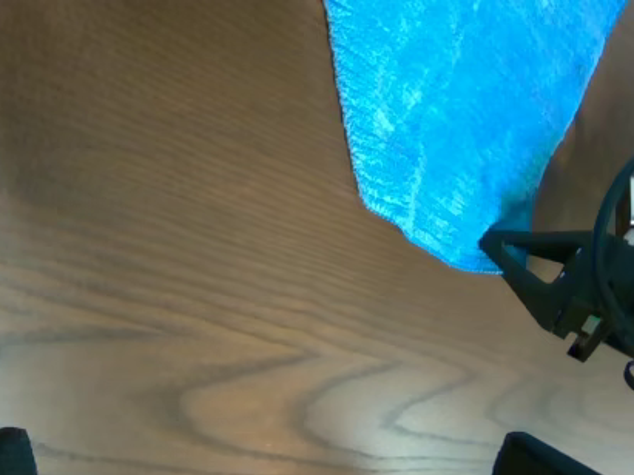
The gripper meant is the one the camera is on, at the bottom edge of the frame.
**Question:** Compute the lateral displacement of the cloth seen at 465,71 from the center of the fingertips.
**Answer:** right by 0.135 m

**Question:** Tell me whether the jaws would still fall short of the cloth seen at 465,71 once pushed 0.2 m along their axis. Yes or no?
**Answer:** yes

